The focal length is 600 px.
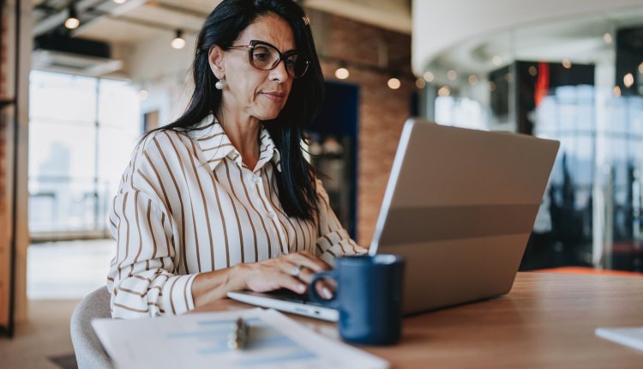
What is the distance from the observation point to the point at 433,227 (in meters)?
0.91

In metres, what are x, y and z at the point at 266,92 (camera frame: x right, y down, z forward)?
(-0.15, -0.24, 1.58)

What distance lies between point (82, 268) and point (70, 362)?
17.3ft

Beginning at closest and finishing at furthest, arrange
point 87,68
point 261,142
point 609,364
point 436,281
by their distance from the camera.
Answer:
1. point 609,364
2. point 436,281
3. point 261,142
4. point 87,68

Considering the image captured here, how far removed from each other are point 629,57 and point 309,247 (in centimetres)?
528

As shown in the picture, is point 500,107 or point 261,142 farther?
point 500,107

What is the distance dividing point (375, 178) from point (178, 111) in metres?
7.69

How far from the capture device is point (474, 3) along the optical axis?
19.0 ft

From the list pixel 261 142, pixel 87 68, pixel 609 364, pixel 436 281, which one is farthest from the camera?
pixel 87 68

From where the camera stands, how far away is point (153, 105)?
11203mm

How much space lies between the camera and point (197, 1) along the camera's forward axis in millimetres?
7605

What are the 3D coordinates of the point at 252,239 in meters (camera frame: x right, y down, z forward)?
(-0.17, 0.14, 1.49)

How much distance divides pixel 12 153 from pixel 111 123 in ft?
28.6

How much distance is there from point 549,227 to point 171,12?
5.87 metres

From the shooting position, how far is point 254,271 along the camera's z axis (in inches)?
43.9

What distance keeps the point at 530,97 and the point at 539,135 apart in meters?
0.46

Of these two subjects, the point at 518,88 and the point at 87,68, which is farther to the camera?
the point at 87,68

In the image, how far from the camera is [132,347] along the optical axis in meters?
0.71

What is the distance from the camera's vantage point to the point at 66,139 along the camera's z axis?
512 inches

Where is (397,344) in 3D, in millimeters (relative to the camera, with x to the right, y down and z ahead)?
(101, 213, 795)

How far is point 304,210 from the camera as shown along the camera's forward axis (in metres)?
1.68

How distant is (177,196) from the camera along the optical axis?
4.75ft

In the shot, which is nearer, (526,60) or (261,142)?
(261,142)
